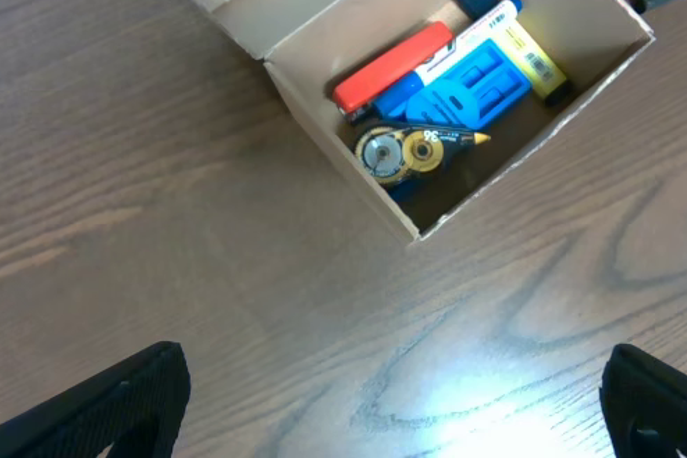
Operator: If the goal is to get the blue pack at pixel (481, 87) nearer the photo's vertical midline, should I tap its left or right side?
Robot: right
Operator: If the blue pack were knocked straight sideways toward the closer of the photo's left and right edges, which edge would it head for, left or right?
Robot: right
